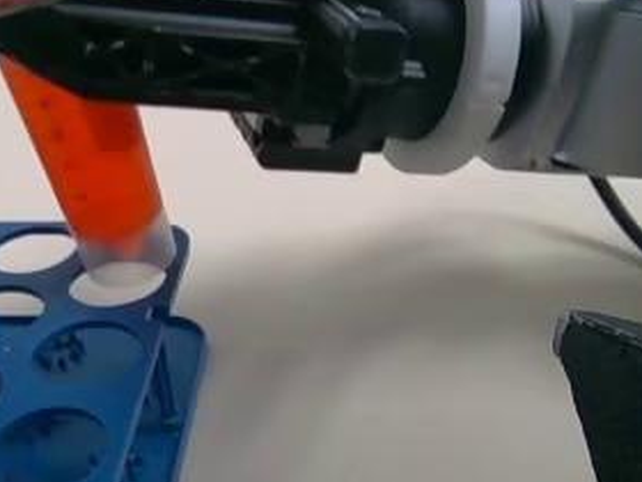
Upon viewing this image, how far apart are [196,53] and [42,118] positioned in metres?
0.042

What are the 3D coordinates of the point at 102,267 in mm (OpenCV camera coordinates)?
(-59, 7, 237)

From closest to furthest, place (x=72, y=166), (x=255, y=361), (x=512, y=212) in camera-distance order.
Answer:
1. (x=72, y=166)
2. (x=255, y=361)
3. (x=512, y=212)

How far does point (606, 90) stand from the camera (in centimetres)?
24.9

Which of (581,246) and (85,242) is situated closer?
(85,242)

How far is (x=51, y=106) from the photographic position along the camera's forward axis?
0.689 feet

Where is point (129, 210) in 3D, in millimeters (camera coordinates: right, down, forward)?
(-49, -8, 230)

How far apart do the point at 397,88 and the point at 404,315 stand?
99 mm

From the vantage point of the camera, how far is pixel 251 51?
0.205 meters

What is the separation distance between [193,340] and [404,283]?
7.7 cm

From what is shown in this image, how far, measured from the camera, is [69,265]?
0.253 meters

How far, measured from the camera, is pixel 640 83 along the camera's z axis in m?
0.248

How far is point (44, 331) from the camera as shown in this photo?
226 mm

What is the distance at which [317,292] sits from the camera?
315 mm

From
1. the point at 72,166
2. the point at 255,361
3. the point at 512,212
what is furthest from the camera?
the point at 512,212

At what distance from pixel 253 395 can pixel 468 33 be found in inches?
4.66

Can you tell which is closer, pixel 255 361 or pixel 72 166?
pixel 72 166

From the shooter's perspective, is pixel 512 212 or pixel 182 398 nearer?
pixel 182 398

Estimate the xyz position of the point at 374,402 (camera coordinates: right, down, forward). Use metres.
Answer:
(0.015, 0.047, 0.266)

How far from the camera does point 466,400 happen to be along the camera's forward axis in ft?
0.873

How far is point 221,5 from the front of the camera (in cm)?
21.0

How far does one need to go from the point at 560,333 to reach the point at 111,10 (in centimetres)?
13.5

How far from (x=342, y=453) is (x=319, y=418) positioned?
0.015 meters
